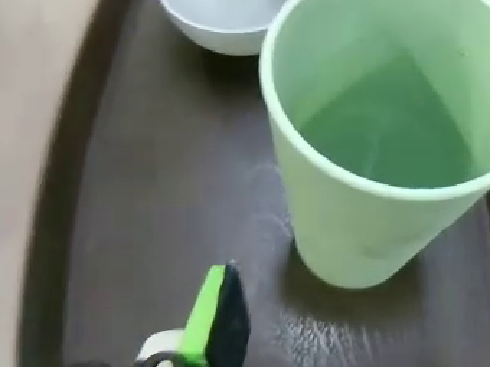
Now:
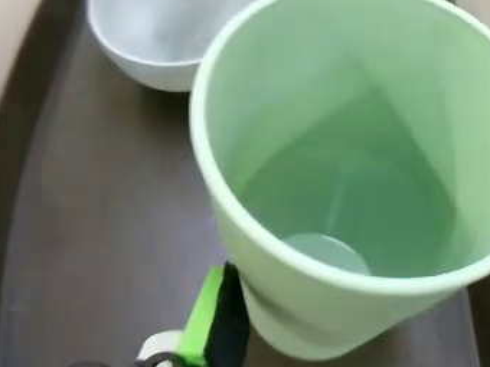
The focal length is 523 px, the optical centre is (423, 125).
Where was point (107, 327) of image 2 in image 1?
[173, 259]
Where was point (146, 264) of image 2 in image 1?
[209, 204]
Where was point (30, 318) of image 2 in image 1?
[103, 254]
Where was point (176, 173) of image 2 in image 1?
[237, 127]
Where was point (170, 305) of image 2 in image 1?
[230, 240]
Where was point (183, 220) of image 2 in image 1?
[243, 167]
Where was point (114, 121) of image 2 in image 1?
[180, 83]
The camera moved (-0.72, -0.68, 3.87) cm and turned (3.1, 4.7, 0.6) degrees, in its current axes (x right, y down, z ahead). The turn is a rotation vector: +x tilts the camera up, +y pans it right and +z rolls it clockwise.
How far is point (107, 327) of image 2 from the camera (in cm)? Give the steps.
In image 1: (173, 259)
Lens distortion: too large to triangulate
Depth by eye ≈ 20.5 cm
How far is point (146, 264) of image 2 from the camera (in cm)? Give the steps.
In image 1: (209, 204)
Lens distortion: too large to triangulate
Depth by eye ≈ 22.8 cm
